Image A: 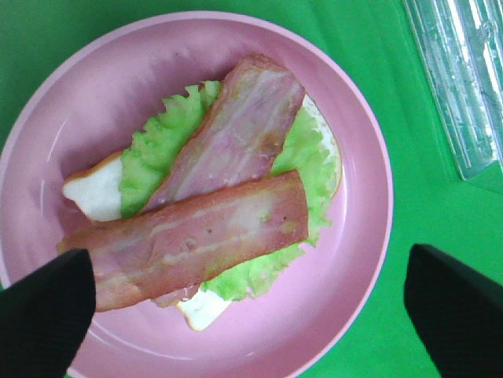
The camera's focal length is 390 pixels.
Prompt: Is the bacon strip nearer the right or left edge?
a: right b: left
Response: b

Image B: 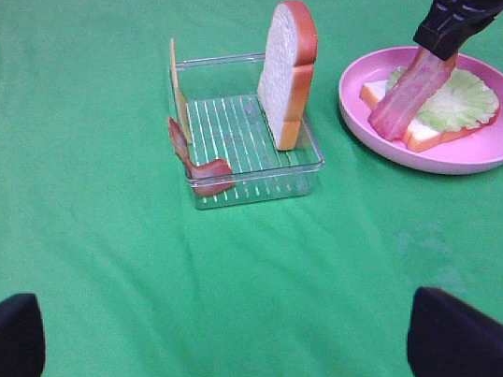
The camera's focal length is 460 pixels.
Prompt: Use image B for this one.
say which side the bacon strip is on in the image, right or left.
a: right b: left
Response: a

